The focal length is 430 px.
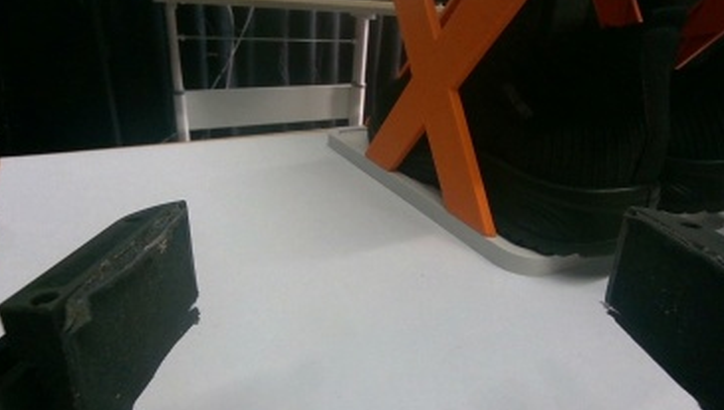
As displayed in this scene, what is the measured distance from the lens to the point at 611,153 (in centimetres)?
22.2

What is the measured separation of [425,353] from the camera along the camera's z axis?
180mm

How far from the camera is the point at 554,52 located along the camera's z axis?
0.909ft

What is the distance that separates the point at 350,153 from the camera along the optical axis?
0.387 meters

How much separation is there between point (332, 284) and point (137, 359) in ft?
0.483

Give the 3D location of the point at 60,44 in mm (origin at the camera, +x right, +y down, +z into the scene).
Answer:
(-1002, -534, 1419)

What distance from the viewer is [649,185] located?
22.4 centimetres

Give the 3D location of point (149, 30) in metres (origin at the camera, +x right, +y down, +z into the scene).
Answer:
(-0.747, -0.614, 1.508)

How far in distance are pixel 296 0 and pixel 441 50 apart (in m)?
1.181

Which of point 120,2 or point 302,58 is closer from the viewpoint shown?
point 120,2

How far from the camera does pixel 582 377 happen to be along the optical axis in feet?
0.571

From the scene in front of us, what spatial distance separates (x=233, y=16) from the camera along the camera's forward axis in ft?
6.123

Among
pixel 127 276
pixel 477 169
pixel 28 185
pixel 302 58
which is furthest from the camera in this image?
pixel 302 58

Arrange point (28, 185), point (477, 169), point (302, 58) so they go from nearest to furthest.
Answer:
1. point (477, 169)
2. point (28, 185)
3. point (302, 58)

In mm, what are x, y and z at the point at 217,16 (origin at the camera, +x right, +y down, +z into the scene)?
(-626, -814, 1856)

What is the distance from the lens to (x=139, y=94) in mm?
1531

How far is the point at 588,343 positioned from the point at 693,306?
0.443 ft

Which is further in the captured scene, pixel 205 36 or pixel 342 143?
pixel 205 36

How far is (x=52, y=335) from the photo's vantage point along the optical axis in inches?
2.24

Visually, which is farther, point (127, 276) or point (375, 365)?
point (375, 365)

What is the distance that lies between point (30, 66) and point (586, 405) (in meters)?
1.939

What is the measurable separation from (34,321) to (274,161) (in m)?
0.324

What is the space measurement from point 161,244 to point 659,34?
0.238m
